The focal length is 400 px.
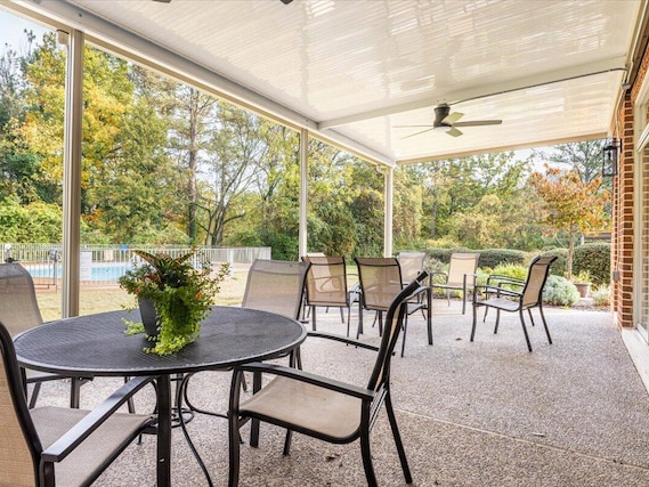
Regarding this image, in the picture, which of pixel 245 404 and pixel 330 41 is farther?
pixel 330 41

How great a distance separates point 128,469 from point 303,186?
193 inches

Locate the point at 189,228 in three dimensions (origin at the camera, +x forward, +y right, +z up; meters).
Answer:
(6.20, -2.14, 0.24)

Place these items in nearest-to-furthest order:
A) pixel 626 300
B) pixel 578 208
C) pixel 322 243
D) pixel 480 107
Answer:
pixel 626 300
pixel 480 107
pixel 578 208
pixel 322 243

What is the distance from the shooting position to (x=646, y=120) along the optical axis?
14.5 ft

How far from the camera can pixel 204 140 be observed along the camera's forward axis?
6.96m

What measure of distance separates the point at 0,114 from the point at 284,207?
5.83 meters

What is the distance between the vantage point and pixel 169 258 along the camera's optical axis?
1.79m

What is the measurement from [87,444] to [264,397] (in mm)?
701

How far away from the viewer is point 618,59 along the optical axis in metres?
4.52

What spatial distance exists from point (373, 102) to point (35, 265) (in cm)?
457

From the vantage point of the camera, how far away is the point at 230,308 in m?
2.50

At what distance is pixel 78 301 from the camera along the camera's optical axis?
3.25m

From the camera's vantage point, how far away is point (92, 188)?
4.49m

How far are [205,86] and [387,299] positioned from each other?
322 cm

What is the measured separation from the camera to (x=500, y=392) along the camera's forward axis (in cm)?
304

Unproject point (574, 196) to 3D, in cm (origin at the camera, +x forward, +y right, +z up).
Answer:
(875, 537, 101)

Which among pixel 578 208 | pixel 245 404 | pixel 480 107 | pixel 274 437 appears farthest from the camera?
pixel 578 208

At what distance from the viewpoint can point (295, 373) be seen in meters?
1.52

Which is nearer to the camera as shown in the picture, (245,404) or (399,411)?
(245,404)

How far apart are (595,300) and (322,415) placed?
809 cm

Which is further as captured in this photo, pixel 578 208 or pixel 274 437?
pixel 578 208

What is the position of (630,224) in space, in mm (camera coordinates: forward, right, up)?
(4759, 3555, 227)
